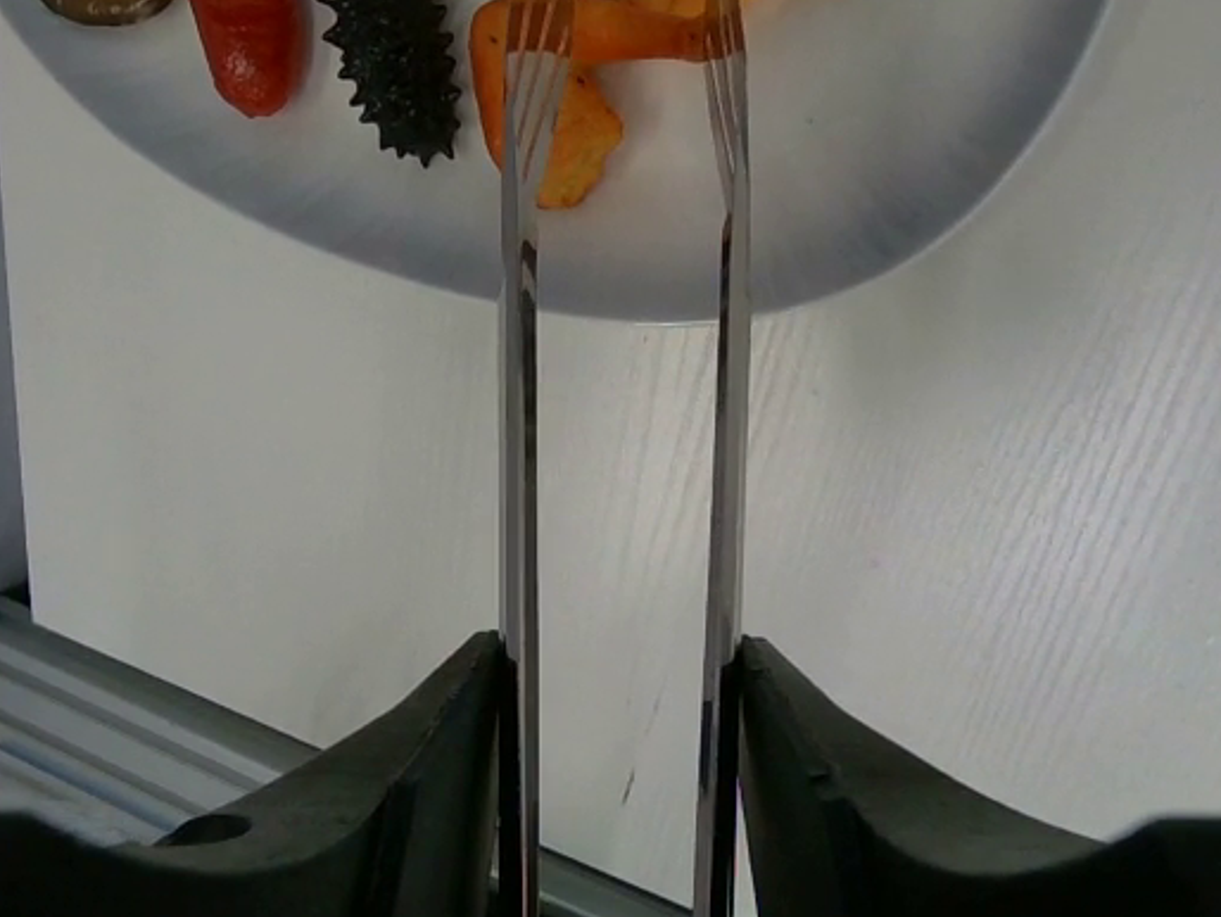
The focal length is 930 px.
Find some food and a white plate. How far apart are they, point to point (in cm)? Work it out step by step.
Food: pixel (388, 34), depth ≈ 23.6 cm
White plate: pixel (906, 81), depth ≈ 21.8 cm
Difference across the image ≈ 13.0 cm
Depth difference = 23.6 - 21.8 = 1.8 cm
Distance = √(difference across the image² + depth difference²) = √(13.0² + 1.8²) = 13.1 cm
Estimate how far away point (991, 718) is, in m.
0.278
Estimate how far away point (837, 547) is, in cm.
27.6
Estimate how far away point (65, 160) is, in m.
0.320
